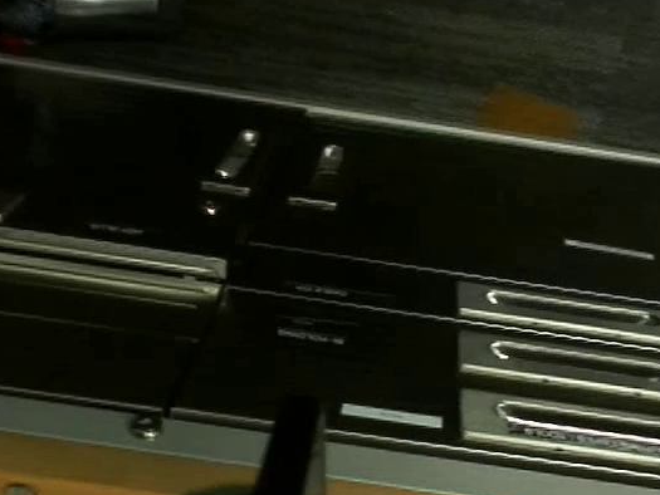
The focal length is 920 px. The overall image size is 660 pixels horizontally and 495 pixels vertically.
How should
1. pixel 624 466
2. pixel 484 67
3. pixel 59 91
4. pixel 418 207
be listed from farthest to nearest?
pixel 484 67, pixel 59 91, pixel 418 207, pixel 624 466

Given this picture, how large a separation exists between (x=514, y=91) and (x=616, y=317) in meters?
0.658

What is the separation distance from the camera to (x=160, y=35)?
1.378m

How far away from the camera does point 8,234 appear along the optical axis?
79.8 cm

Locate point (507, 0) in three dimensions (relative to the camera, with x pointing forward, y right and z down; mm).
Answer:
(1334, 256, -354)

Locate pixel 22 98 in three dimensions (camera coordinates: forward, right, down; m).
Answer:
(1.147, -0.365, -0.176)

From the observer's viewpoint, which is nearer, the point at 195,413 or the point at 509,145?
the point at 195,413

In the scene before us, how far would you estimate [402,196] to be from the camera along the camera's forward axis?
100.5cm

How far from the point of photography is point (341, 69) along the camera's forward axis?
1409 millimetres

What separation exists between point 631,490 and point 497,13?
36.35 inches

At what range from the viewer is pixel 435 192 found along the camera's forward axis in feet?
3.369

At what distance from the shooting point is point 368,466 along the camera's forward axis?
1.836 feet

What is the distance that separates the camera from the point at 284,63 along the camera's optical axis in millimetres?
1416

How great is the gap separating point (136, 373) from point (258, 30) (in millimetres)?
870

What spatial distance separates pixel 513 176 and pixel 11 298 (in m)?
0.633

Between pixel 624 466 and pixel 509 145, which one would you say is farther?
pixel 509 145

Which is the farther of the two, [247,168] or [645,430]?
[247,168]

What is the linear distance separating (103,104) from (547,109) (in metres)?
0.647

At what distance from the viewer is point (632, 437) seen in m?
0.628

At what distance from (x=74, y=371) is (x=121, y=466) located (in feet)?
0.344

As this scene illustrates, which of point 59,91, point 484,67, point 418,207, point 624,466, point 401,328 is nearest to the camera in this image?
point 624,466

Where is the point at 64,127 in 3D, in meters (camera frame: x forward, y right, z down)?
(1.073, -0.295, -0.133)

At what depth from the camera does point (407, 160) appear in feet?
3.694
